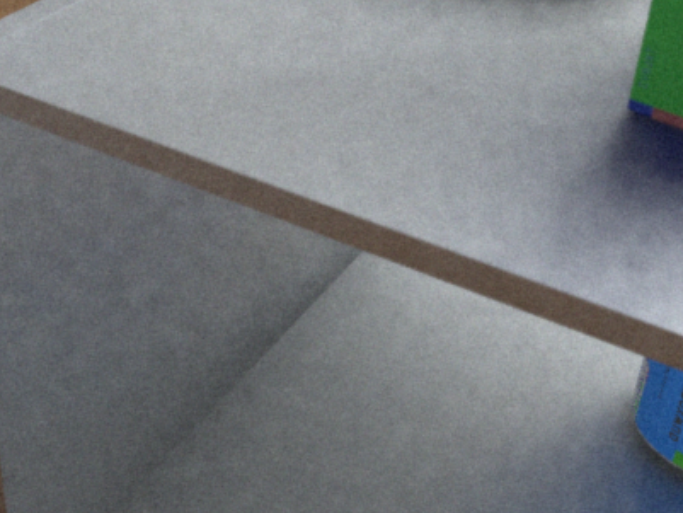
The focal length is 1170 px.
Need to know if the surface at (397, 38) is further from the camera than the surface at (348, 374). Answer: No
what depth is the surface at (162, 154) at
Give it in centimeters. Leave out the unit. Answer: 24.9
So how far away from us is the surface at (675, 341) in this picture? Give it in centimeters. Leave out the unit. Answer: 20.9
